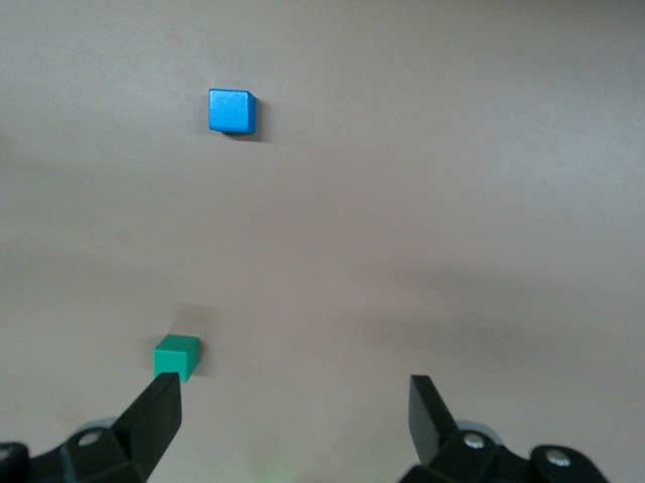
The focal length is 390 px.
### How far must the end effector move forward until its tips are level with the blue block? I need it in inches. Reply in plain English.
About 13.5 inches.

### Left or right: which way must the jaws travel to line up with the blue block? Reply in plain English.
Hmm, left.

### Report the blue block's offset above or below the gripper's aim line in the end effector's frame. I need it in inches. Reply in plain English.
Just 7.3 inches up.

